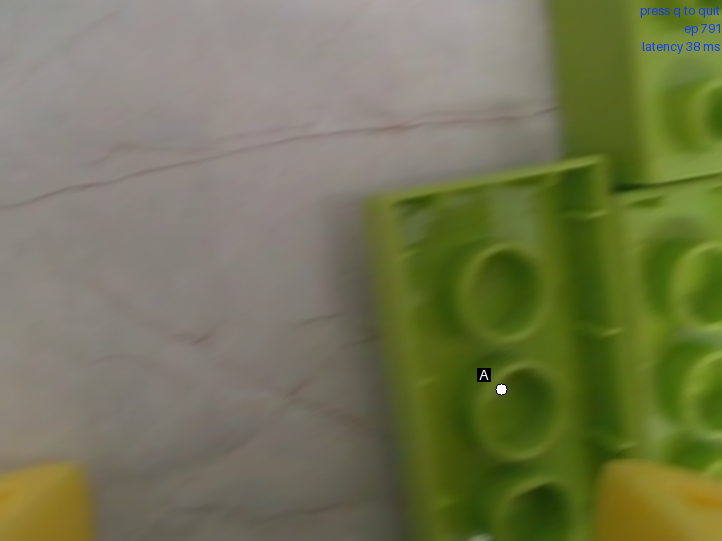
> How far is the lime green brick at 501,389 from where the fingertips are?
2.6 cm.
